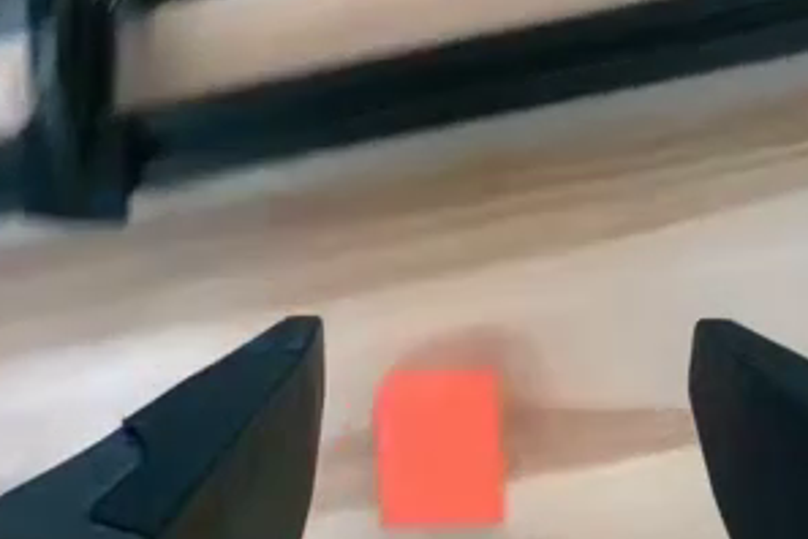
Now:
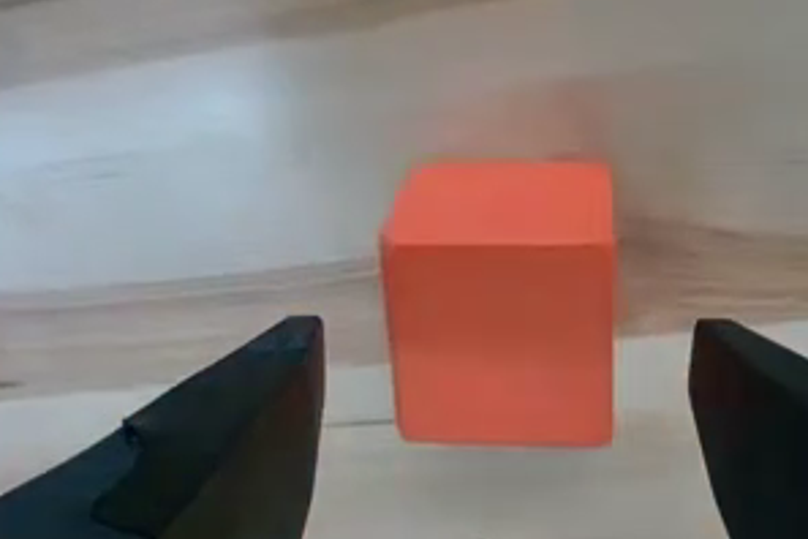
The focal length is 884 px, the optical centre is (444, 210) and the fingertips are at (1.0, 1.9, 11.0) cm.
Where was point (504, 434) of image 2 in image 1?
[444, 516]
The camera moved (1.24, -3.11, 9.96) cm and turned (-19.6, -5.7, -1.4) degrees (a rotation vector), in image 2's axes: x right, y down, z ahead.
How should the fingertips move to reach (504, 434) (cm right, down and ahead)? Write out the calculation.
Same point in image 1: (444, 516)
Lens distortion: small
Without the rotation = (444, 516) rotated by (19.6, 5.7, 1.4) degrees = (527, 204)
Parallax in y = 204 - 434 = -230 px
Pixels from centre = 204 - 210 = -6 px
Depth = (focal length * move down - pixels from centre * move ahead) / parallax = (884 * (-3.11) - (-6) * 9.96) / (-230) = (-2749.24 - (-59.76)) / (-230) = -2689.48 / (-230) = 11.7 cm
Right of the camera = (x - centre x) * depth / focal length = (504 - 444) * 11.7 / 884 = 0.8 cm
Down from the camera = (y - centre y) * depth / focal length = (434 - 210) * 11.7 / 884 = 3.0 cm
From the fingertips = (right, down, depth) - fingertips = (0.8, 3.0, 11.7) - (1.0, 1.9, 11.0) = (-0.2, 1.1, 0.7) cm
Would the fingertips close on that exact spot? maybe
